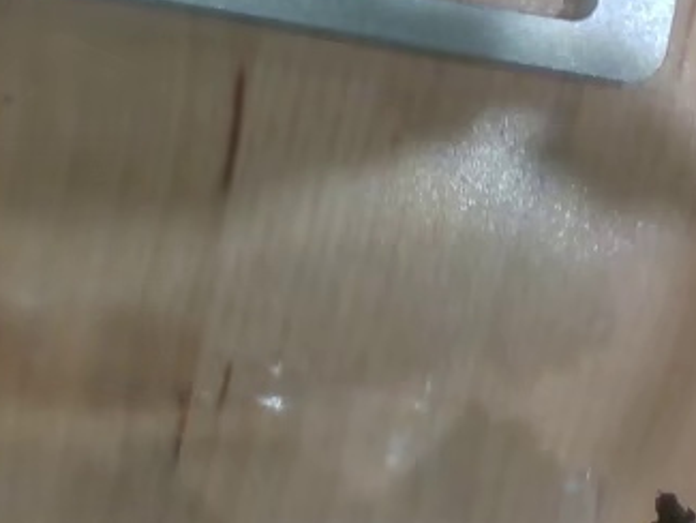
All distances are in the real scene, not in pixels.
Between the spot at pixel x=686, y=200 and the spot at pixel x=153, y=133, the distance is 7.3 centimetres.
Relative to the camera, the spot at pixel x=686, y=200 sits at a depth of 18.1 centimetres.
The distance from the camera to the spot at pixel x=677, y=178 is 18.0 centimetres.
The estimated depth of the spot at pixel x=153, y=133 from the camera is 17.0 centimetres.
The depth at the spot at pixel x=577, y=481 is 18.4 centimetres.
Looking through the camera, the spot at pixel x=198, y=472 is about 17.7 centimetres away.
